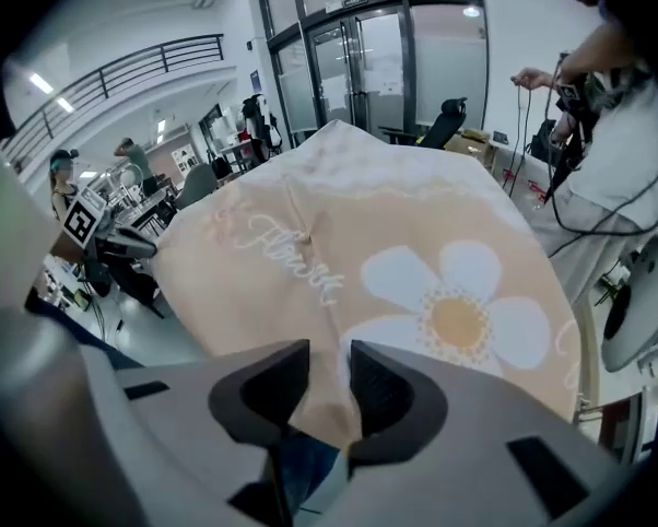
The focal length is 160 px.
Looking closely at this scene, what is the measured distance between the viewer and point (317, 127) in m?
2.451

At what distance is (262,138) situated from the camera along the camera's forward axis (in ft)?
8.208

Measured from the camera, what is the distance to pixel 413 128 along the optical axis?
5.640 feet

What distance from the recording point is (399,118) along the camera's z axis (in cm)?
174.4

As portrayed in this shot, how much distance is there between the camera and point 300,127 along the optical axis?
262.6 cm

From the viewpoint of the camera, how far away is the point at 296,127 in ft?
8.740
